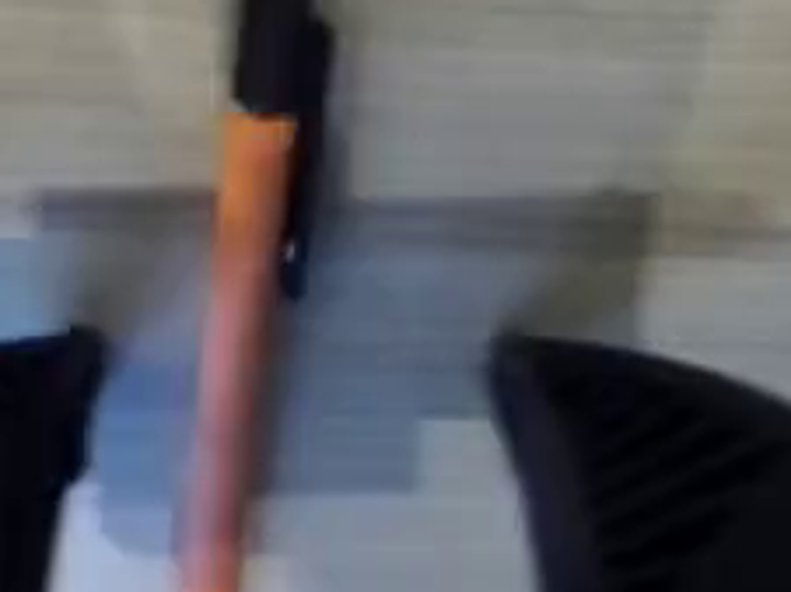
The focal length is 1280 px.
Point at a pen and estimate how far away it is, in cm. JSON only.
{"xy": [285, 40], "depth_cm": 18.1}
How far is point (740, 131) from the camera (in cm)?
19.5
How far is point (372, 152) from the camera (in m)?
0.196
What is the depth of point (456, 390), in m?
0.214
